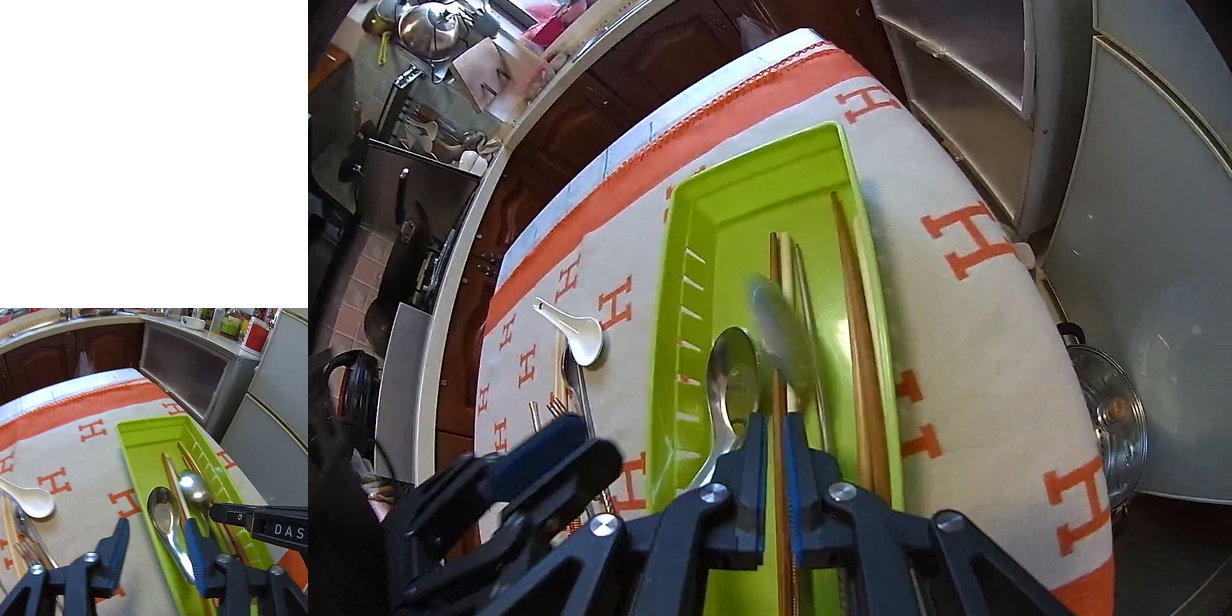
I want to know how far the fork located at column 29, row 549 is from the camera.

The depth is 17 centimetres.

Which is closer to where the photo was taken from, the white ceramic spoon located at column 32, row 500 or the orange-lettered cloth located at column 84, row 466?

The white ceramic spoon is closest.

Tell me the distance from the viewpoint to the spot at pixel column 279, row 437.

47 centimetres or so.

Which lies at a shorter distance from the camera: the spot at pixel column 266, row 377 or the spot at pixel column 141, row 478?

The spot at pixel column 141, row 478 is closest.

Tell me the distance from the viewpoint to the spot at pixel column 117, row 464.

It's roughly 26 centimetres from the lens.

